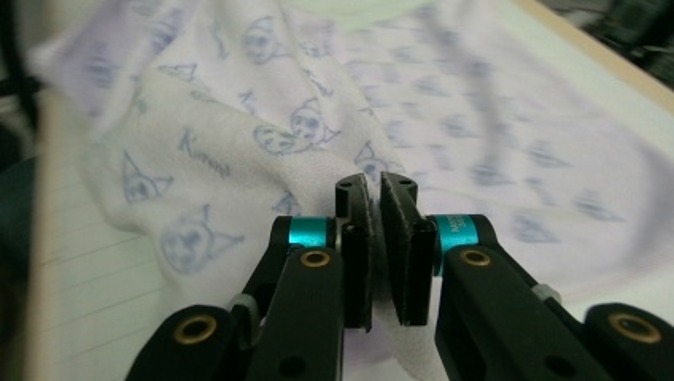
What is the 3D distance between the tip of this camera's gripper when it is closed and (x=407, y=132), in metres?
0.178

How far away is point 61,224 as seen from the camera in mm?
214

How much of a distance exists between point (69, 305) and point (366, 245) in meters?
0.191

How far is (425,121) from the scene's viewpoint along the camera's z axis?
0.282 m

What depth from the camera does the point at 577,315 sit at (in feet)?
0.663

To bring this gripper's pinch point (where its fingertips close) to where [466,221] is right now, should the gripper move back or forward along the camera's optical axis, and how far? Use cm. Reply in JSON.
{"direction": "back", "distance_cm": 2.9}

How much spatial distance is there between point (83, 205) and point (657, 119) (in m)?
0.471

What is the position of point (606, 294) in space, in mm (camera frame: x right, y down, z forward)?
(166, 64, 210)

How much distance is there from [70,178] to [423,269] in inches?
10.08

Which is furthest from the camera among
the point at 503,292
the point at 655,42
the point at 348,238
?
the point at 655,42

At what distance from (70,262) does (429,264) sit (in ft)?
0.704

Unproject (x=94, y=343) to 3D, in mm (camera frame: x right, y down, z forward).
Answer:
(-124, 78, 175)

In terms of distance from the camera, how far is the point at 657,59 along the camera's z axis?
120.4cm

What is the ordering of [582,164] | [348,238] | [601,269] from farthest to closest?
[582,164], [601,269], [348,238]

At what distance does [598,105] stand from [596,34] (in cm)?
132.0

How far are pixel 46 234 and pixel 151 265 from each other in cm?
7.2

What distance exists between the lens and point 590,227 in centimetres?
23.7

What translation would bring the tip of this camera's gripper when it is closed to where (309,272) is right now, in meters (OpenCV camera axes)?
(-0.014, 0.007, -0.045)

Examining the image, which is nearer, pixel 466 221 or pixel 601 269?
pixel 466 221

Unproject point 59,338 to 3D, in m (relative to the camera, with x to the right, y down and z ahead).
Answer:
(-0.142, 0.076, 0.176)

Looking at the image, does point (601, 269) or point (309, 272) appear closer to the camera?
point (309, 272)

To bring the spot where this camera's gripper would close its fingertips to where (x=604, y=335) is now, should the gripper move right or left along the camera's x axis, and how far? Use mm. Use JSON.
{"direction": "right", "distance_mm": 32}

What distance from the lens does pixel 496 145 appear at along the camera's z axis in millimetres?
273

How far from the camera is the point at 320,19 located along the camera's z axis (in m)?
0.353

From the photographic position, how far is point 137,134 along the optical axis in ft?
0.482

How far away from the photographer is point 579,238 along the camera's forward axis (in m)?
0.231

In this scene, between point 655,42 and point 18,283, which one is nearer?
point 18,283
